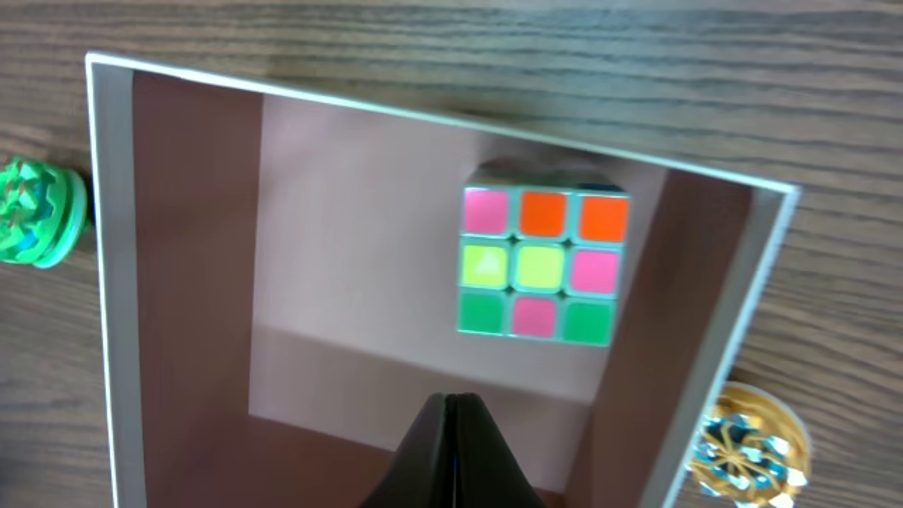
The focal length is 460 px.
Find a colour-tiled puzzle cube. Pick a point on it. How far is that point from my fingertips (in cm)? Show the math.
Where the fingertips would meet: pixel (446, 420), depth ≈ 9.5 cm
Colour-tiled puzzle cube: pixel (543, 233), depth ≈ 15.5 cm
Ahead = object depth - fingertip depth = 15.5 - 9.5 = 6.0 cm
Right of the fingertips ≈ 3.3 cm
Down from the fingertips ≈ -4.1 cm
Distance = √(ahead² + right² + down²) = √(6.0² + 3.3² + (-4.1)²) = 8.0 cm
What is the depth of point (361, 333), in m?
0.24
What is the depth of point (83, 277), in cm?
25.9
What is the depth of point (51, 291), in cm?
26.6
